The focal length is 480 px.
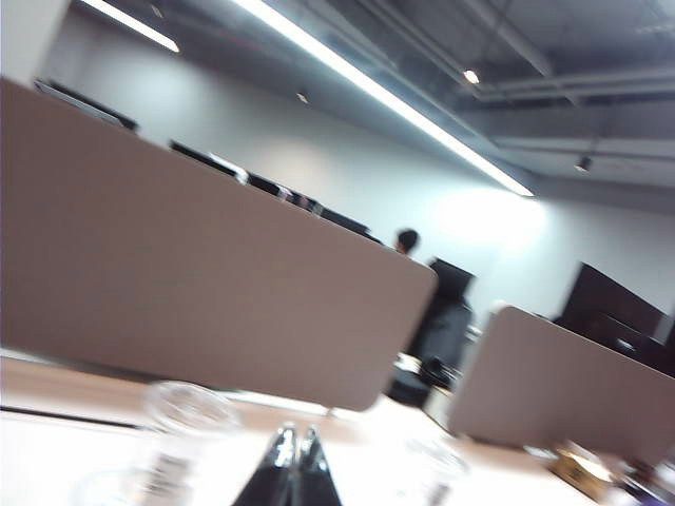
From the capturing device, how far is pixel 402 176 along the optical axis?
16.186 ft

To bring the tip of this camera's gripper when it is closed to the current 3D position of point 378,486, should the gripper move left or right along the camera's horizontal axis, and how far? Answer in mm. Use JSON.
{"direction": "right", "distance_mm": 57}

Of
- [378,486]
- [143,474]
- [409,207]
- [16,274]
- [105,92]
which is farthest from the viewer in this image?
[409,207]

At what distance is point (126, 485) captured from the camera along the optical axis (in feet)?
1.42

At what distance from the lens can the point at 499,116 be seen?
184.13 inches

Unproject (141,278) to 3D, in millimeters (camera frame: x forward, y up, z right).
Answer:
(683, -35, -291)

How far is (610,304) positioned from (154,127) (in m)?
4.05

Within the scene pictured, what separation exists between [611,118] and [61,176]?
4.05m

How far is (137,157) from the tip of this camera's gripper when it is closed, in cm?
62.2

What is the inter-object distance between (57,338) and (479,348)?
0.80m

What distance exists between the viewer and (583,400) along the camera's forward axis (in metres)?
1.26

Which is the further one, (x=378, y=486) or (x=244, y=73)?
(x=244, y=73)

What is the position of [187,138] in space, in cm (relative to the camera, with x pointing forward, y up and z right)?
(443.4, 106.9, -147.0)

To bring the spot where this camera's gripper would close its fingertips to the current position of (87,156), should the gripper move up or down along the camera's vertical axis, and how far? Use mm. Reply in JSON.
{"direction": "up", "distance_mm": 161}

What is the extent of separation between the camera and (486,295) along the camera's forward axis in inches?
197.43

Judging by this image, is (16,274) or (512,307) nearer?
(16,274)

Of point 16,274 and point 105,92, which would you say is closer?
point 16,274

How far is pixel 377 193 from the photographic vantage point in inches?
192.21

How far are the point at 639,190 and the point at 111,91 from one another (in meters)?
4.69

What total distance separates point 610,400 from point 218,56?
4259 mm

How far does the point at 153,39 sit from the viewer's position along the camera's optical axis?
13.830ft

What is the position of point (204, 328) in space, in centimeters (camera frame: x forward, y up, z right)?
(74.8, -11.6, -22.2)

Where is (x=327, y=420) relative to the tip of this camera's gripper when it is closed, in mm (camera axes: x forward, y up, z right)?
(817, -278, -27)

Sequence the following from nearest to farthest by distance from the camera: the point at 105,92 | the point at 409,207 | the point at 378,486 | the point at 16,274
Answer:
the point at 16,274
the point at 378,486
the point at 105,92
the point at 409,207

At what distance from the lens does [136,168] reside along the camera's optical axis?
2.087ft

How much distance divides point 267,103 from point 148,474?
447.1cm

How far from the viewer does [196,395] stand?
470 mm
